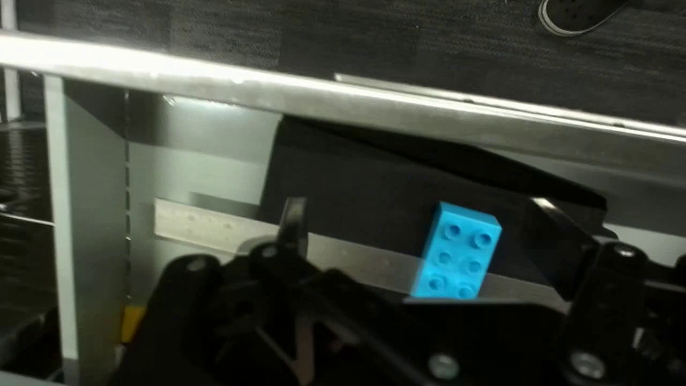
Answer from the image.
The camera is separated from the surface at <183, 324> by 8.4 cm.
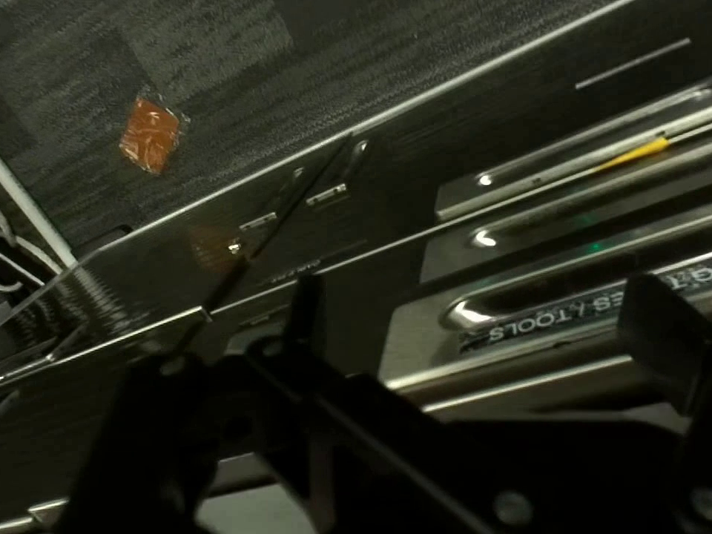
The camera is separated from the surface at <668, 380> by 13.4 cm.
